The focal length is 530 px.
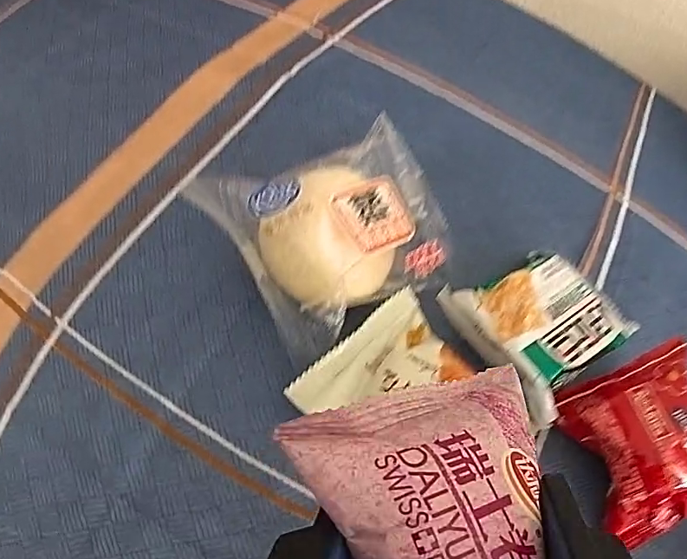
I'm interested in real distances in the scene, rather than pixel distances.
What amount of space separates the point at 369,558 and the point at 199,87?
0.833 feet

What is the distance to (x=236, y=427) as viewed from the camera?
0.193m

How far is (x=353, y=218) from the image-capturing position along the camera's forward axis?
189 millimetres

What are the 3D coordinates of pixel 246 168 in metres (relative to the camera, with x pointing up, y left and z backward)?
(0.053, 0.047, -0.249)

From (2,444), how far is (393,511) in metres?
0.171

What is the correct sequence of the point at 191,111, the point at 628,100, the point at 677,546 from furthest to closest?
the point at 628,100, the point at 191,111, the point at 677,546

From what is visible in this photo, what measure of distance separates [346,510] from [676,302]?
0.798 feet

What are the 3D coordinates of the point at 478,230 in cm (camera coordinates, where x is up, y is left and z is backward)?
(2.4, -6.4, -25.0)

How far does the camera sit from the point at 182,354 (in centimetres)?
20.3

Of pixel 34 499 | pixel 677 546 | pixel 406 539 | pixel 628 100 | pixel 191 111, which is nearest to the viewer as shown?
pixel 406 539

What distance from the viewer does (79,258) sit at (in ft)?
0.706

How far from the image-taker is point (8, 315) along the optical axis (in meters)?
0.198

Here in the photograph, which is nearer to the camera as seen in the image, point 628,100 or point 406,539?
point 406,539

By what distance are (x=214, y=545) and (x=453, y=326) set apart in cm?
13.3

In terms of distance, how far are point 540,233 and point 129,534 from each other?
9.03 inches

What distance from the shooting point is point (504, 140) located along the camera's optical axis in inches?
11.15

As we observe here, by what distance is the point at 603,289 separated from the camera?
0.804 ft

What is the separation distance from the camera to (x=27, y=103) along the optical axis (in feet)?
0.834

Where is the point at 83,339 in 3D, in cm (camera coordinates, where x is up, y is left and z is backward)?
(-2.1, 10.7, -19.9)

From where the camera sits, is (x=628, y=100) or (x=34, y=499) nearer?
(x=34, y=499)

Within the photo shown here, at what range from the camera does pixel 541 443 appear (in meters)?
0.207

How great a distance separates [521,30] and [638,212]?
0.170 meters

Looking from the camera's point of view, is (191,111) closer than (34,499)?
No
